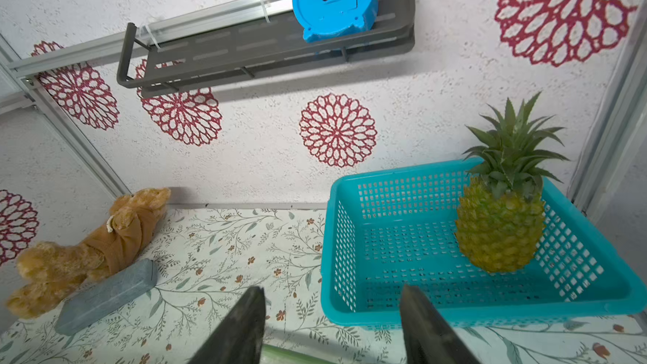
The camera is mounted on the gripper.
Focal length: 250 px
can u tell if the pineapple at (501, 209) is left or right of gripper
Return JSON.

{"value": "right"}

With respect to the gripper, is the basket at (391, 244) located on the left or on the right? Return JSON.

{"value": "right"}

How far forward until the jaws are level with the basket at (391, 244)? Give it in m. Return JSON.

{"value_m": 0.304}

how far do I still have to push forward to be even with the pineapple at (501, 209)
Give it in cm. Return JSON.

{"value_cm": 20.9}

